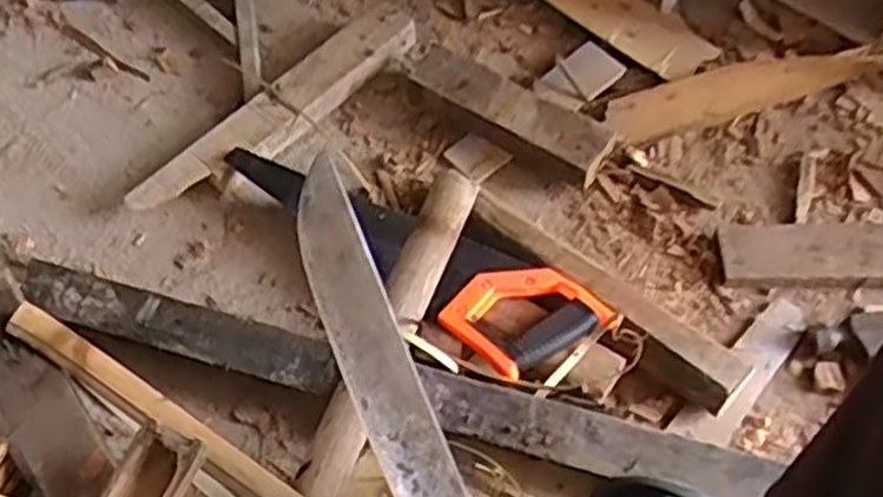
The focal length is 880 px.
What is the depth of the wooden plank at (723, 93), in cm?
100.2
